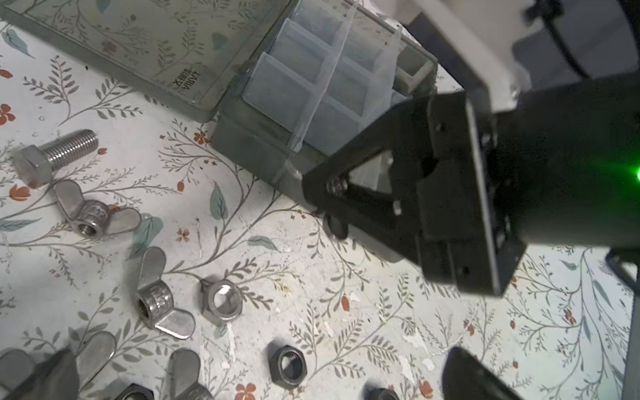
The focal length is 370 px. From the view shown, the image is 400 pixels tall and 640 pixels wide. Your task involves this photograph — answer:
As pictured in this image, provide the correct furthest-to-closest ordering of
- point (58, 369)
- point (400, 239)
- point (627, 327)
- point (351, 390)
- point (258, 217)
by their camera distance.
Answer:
point (627, 327)
point (258, 217)
point (351, 390)
point (400, 239)
point (58, 369)

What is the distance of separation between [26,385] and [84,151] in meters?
0.196

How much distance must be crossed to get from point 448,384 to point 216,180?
8.90 inches

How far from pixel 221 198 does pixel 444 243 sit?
18.5 centimetres

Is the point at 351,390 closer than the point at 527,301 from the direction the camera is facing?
Yes

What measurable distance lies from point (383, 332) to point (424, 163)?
184 millimetres

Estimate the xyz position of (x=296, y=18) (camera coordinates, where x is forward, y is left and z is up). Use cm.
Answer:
(39.7, 2.8, 19.1)

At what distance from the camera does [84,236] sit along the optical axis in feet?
0.697

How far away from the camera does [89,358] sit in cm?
18.0

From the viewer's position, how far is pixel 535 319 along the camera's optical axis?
1.373ft

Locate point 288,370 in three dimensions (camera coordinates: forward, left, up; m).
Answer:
(0.250, 0.023, -0.102)

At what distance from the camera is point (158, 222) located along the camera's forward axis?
24.6 centimetres

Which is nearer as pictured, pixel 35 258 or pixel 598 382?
pixel 35 258

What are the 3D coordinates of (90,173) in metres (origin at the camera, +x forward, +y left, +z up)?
(0.234, 0.161, 0.017)

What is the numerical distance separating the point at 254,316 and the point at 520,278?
311mm

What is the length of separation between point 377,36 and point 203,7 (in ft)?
0.766

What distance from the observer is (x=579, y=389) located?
40.0cm

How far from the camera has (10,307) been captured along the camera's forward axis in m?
0.179

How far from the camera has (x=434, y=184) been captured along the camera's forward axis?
143 millimetres

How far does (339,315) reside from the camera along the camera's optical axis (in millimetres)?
293

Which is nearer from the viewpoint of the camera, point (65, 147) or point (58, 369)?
point (58, 369)

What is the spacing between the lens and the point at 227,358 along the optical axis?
0.766 ft

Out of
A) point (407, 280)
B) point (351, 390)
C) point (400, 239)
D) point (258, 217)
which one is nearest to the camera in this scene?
point (400, 239)
